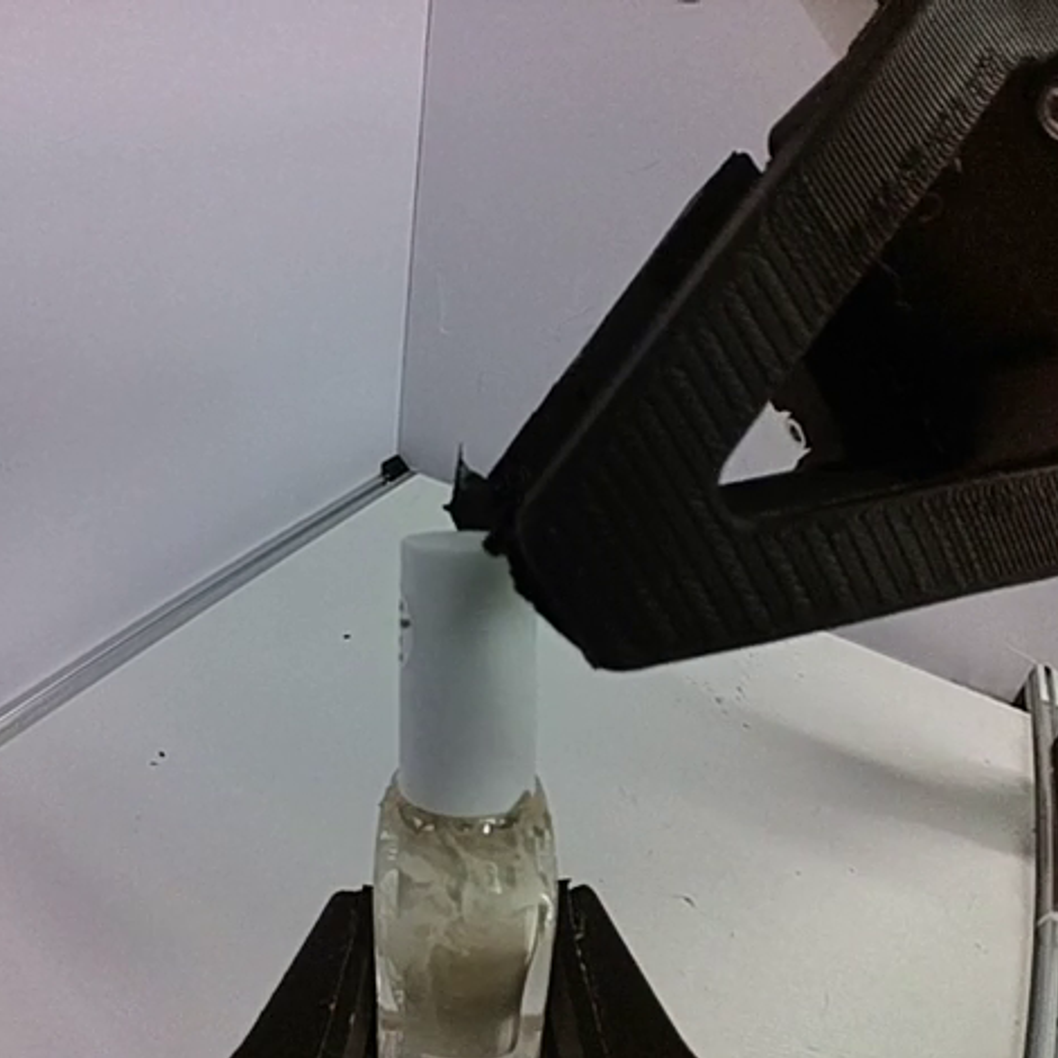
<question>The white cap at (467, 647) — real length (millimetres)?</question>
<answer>31mm</answer>
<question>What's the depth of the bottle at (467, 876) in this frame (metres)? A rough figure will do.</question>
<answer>0.07m</answer>
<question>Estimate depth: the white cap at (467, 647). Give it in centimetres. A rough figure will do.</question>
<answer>8cm</answer>
